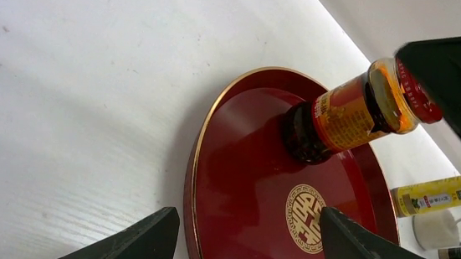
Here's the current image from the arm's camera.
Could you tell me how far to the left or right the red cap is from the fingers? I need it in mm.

128 millimetres right

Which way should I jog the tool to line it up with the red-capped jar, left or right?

right

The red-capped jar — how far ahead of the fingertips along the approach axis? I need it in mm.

126 millimetres

